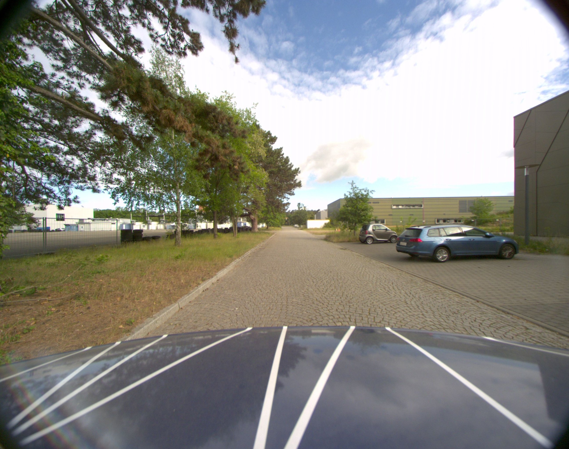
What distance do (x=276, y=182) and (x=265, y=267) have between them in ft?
62.1

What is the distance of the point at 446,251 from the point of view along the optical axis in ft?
26.3

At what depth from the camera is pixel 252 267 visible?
8.14 meters

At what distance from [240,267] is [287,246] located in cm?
719

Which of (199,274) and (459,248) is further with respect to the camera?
(459,248)

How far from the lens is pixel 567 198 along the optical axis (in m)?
13.5

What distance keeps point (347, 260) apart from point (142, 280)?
307 inches

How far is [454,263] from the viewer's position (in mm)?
8266

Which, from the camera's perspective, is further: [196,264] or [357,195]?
[357,195]

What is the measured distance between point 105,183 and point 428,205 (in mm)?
84329

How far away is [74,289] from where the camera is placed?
4.18m

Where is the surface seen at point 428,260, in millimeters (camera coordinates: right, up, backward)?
(6486, -1543, -9070)

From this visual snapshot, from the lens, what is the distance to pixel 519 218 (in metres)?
16.3

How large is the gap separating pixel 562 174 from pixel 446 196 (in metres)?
67.3

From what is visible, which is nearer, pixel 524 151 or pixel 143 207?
pixel 143 207

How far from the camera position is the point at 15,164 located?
2886mm

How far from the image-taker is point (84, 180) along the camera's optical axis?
8.88m

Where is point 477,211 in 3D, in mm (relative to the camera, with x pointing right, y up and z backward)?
(51918, 4061, -54061)

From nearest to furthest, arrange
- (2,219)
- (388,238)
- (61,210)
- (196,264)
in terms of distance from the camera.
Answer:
(2,219) < (196,264) < (61,210) < (388,238)

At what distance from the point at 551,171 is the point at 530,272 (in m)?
14.5

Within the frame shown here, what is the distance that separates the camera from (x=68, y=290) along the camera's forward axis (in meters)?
4.10

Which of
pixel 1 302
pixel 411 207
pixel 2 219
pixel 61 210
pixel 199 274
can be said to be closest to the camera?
pixel 2 219

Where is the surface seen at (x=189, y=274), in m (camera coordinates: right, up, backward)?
(-2.72, -1.36, -5.68)
